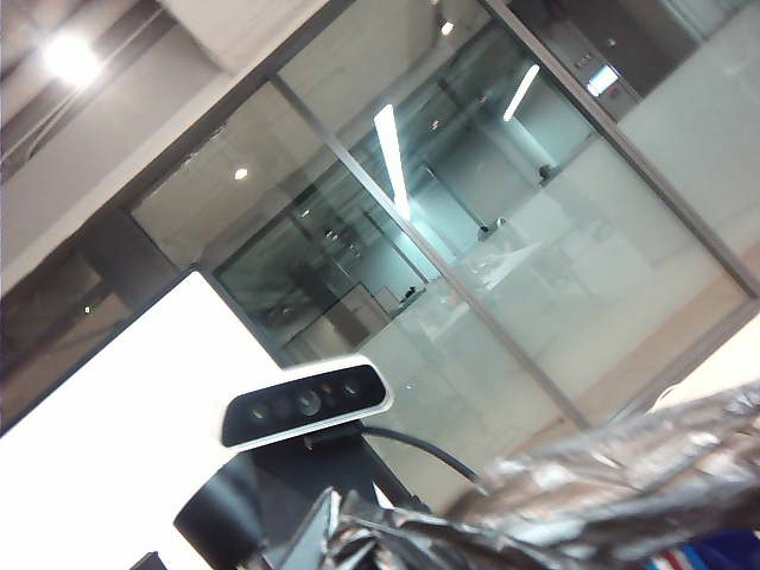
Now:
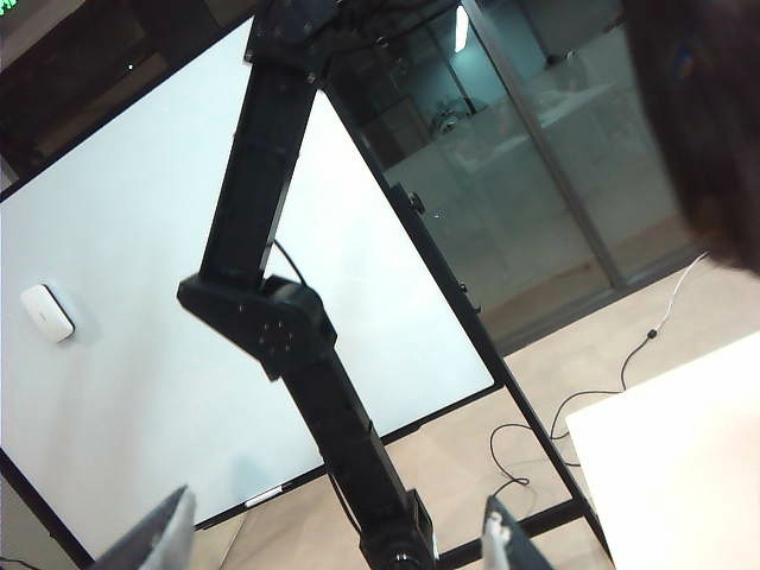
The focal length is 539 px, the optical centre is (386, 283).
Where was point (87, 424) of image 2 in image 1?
out of view
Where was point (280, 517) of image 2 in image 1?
out of view
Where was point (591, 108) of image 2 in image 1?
[528, 266]
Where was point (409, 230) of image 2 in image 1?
hidden
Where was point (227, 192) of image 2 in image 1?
moved
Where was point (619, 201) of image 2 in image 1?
[577, 344]
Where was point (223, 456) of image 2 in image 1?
out of view
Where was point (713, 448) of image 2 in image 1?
out of view
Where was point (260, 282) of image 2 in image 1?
moved
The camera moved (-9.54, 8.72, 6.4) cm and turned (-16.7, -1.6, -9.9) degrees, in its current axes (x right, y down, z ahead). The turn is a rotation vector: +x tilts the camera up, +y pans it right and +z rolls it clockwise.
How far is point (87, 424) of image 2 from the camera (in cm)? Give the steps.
Match in image 1: out of view, so can't triangulate
Depth ≈ 128.3 cm
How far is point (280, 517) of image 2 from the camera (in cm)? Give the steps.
Match in image 1: out of view, so can't triangulate
Depth ≈ 263.8 cm
